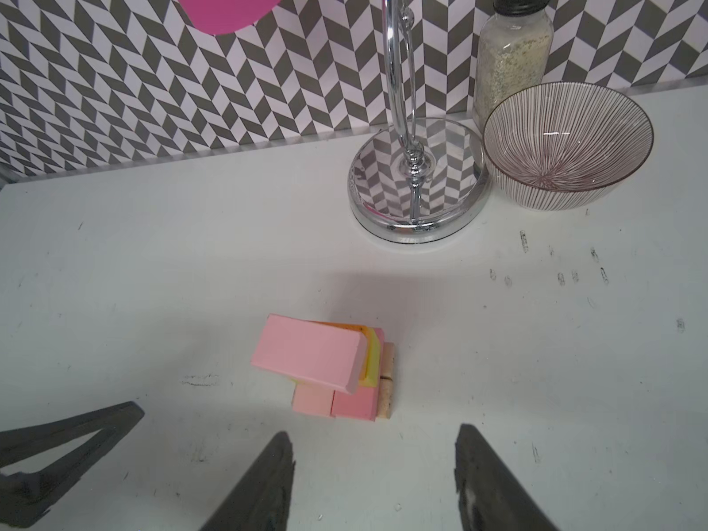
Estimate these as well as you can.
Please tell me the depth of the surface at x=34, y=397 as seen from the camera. 305 mm
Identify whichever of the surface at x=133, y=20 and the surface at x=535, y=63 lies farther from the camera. the surface at x=133, y=20
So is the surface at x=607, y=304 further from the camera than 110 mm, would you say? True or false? true
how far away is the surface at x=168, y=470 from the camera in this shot 237 mm
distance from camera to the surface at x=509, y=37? 253 mm
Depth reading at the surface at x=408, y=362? 232 mm
